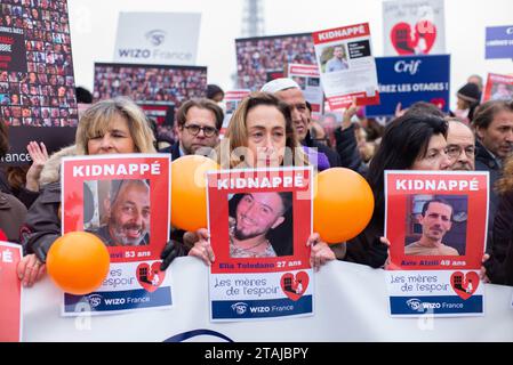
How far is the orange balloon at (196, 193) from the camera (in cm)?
379.9
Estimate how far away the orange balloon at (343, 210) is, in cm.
385.5
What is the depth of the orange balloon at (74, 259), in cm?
342.8
